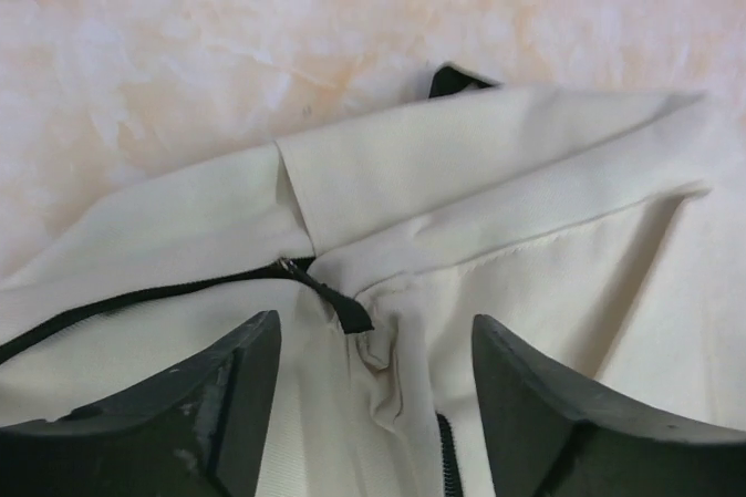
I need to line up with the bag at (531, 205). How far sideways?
6.6 centimeters to the right
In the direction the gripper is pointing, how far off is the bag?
6.5 centimeters
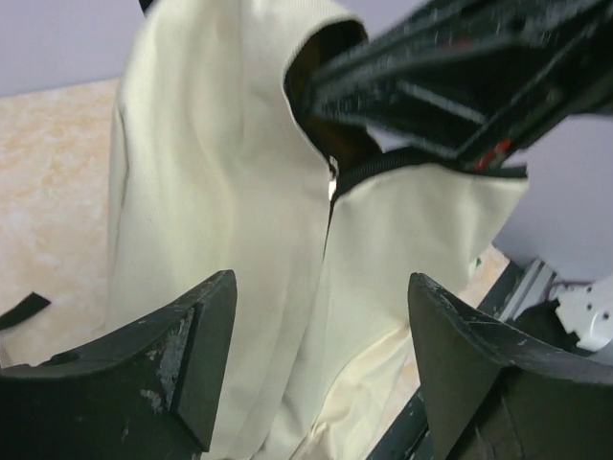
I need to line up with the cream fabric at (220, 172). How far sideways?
4.6 centimeters to the left
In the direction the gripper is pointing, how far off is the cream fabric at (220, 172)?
6.3 centimeters
